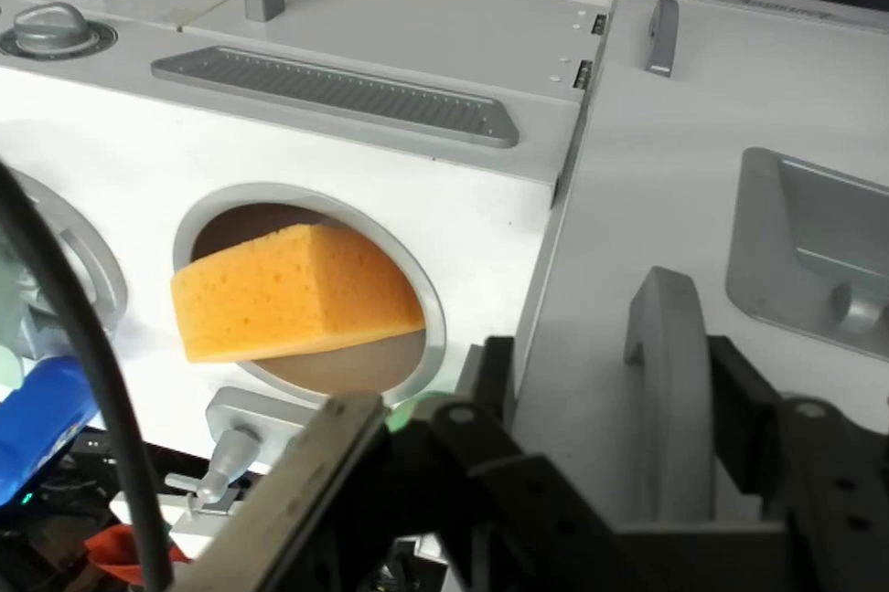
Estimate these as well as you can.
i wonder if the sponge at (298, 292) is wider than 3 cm Yep.
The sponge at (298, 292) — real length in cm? Around 11.8 cm.
